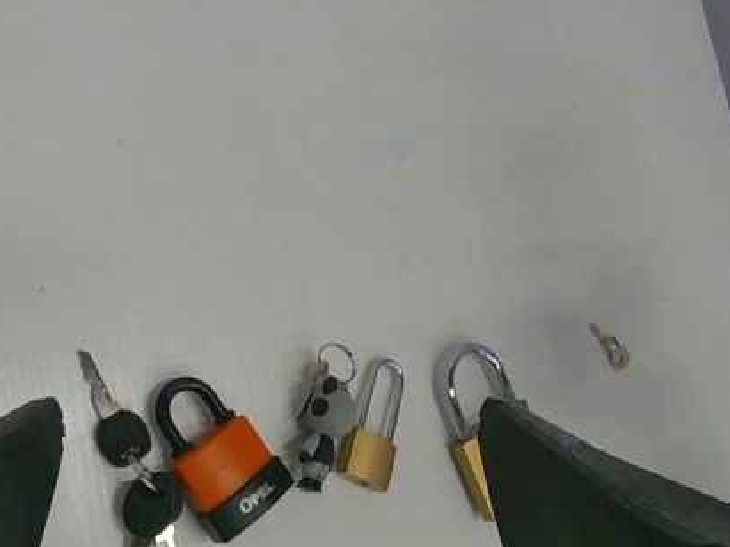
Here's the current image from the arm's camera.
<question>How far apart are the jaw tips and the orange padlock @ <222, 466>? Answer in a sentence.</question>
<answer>The distance separating the orange padlock @ <222, 466> from the fingertips is 16.2 centimeters.</answer>
